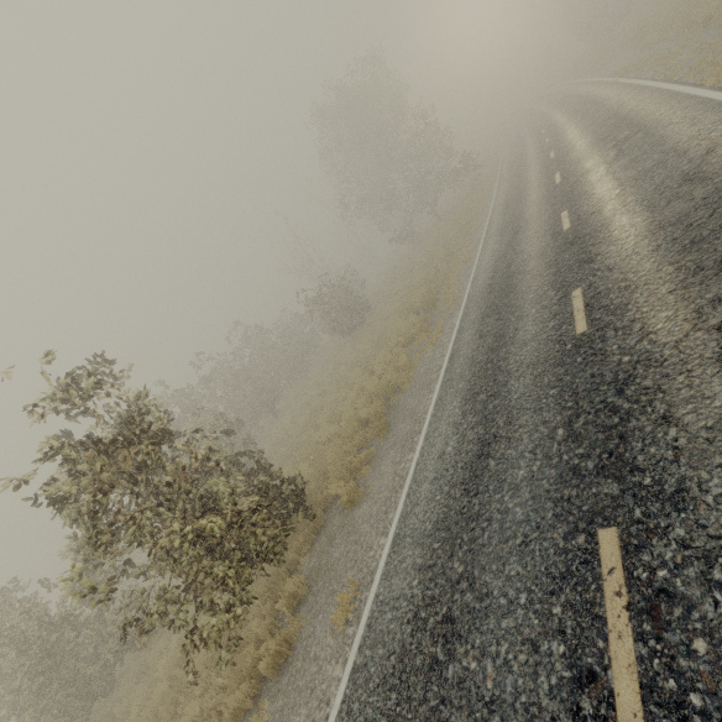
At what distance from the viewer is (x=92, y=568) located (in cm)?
659

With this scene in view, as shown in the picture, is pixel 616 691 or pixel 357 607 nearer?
pixel 616 691

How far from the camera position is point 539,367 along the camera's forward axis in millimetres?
6496

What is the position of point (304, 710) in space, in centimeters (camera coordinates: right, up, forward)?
(-79, -490, 551)

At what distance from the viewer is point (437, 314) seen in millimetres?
15096

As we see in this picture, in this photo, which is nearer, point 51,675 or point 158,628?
point 51,675

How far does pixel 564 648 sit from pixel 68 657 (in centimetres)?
1443

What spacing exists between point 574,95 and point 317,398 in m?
26.2

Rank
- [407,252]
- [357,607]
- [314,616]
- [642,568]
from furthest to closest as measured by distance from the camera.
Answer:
[407,252] → [314,616] → [357,607] → [642,568]

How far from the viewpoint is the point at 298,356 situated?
3240 centimetres

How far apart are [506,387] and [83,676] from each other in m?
14.2

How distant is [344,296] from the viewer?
92.0 feet

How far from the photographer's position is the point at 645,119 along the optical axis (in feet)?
37.7

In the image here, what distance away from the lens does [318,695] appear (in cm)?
551

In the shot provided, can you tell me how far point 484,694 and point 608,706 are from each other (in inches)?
43.9

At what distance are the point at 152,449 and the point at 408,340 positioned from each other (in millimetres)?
11232

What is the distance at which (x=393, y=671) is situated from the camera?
4499mm

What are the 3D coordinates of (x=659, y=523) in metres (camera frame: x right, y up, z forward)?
(2.55, -1.39, 3.37)

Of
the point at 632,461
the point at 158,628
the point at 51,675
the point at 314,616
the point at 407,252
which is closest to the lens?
the point at 632,461

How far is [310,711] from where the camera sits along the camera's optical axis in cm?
539

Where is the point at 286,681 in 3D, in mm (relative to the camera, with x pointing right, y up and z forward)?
(-1196, -5141, 6288)
